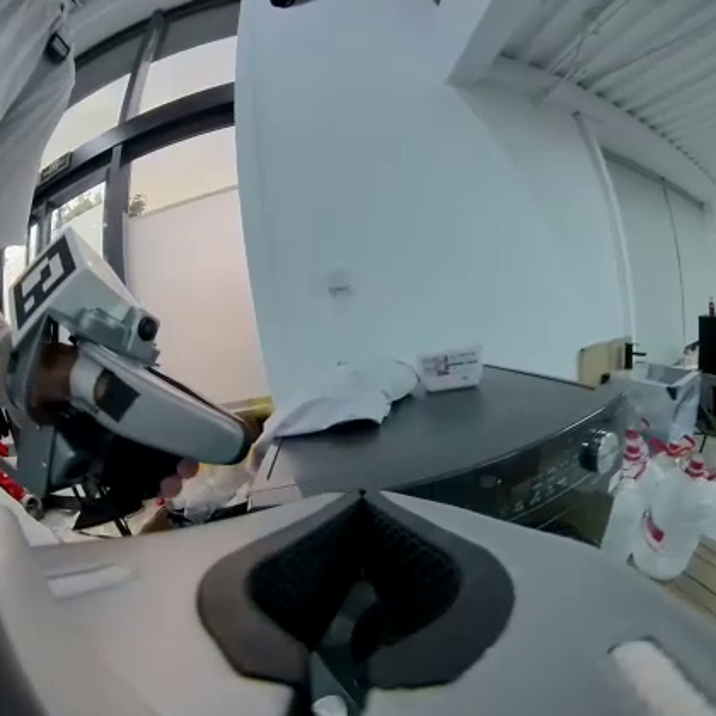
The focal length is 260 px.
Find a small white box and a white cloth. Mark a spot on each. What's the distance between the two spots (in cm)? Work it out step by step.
Small white box: pixel (449, 365), depth ≈ 53.9 cm
White cloth: pixel (340, 398), depth ≈ 44.0 cm
Difference across the image ≈ 23.2 cm
Depth difference = 53.9 - 44.0 = 9.9 cm
Total distance = sqrt(difference across the image^2 + depth difference^2) = sqrt(23.2^2 + 9.9^2) = 25.2 cm
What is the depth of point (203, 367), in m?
1.265
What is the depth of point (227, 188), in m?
1.156
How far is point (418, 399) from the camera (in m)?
0.532
